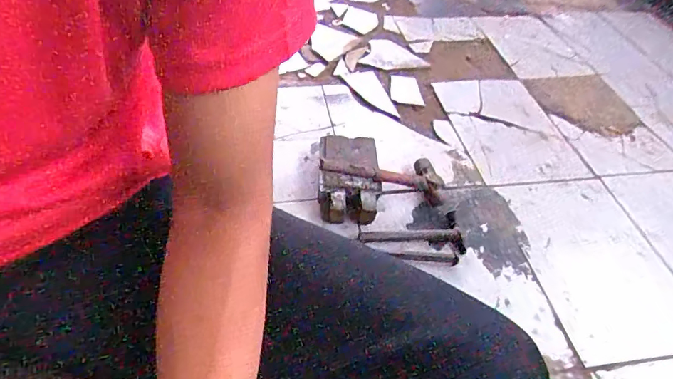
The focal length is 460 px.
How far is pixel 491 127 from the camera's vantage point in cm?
110.7

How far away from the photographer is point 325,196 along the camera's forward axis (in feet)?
2.948

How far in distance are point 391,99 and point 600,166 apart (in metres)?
0.506

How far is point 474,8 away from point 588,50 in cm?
41.9

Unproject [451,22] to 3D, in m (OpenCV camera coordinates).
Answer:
(0.371, -0.534, 1.487)

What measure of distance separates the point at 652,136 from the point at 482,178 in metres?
0.427

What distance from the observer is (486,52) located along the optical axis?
137.0 cm

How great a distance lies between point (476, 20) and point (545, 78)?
0.319m

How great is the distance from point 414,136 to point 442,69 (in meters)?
0.326

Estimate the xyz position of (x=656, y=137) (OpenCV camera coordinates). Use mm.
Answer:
(731, -119, 1064)

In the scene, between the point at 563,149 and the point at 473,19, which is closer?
the point at 563,149

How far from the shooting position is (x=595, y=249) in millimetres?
941

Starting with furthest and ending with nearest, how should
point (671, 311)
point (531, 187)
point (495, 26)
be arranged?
point (495, 26) > point (531, 187) > point (671, 311)

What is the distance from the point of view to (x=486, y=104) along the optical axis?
45.58 inches

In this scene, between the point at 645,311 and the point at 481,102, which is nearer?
the point at 645,311

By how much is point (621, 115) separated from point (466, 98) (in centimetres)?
34.8

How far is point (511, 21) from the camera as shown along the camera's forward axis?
1492 mm

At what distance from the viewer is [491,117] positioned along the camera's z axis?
112.9cm

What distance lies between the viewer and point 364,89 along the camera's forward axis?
1227mm

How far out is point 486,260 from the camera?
0.882m

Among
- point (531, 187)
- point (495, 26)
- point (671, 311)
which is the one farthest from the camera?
point (495, 26)

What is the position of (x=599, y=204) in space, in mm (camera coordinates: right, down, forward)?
(551, 32, 974)

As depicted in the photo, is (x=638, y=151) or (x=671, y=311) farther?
(x=638, y=151)
